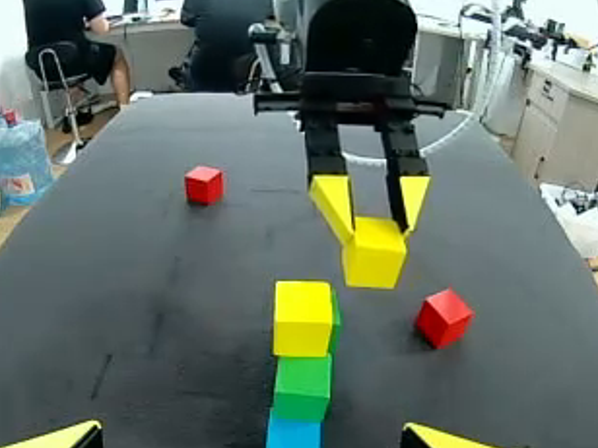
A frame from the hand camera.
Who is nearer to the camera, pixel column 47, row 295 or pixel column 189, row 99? pixel column 47, row 295
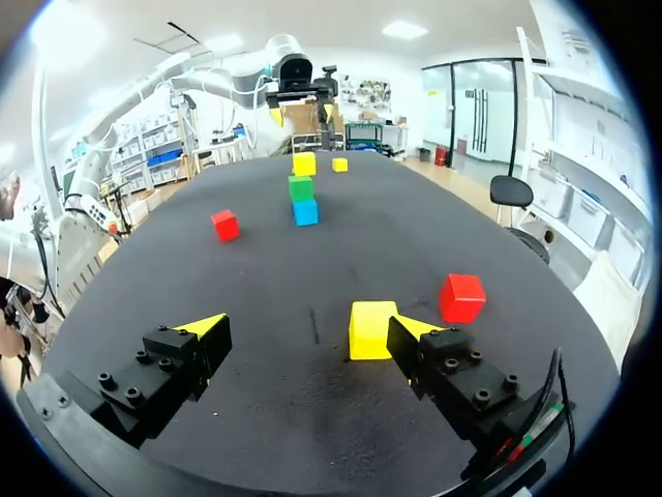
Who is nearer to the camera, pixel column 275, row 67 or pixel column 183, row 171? pixel column 275, row 67
